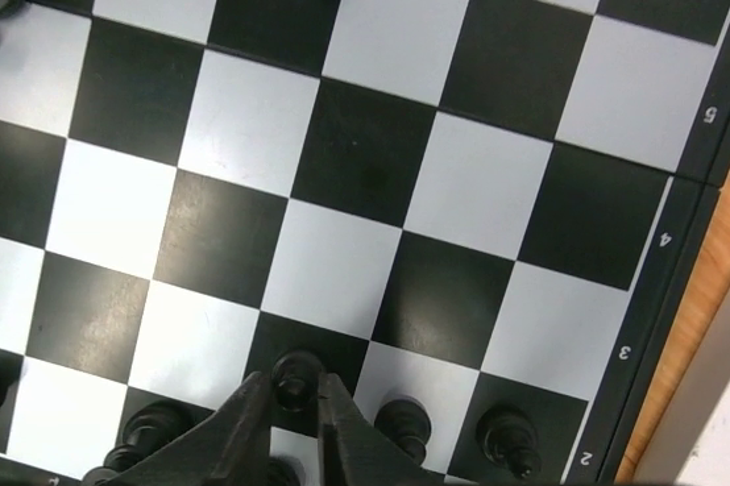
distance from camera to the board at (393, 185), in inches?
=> The board at (393, 185) has a depth from the camera of 6 in.
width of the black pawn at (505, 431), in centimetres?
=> A gripper closing on the black pawn at (505, 431) needs an opening of about 2 cm.
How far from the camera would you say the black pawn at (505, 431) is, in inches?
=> Measured from the camera, the black pawn at (505, 431) is 6 in away.
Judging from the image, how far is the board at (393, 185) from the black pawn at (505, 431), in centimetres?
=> The segment joining the board at (393, 185) and the black pawn at (505, 431) has a length of 7 cm.
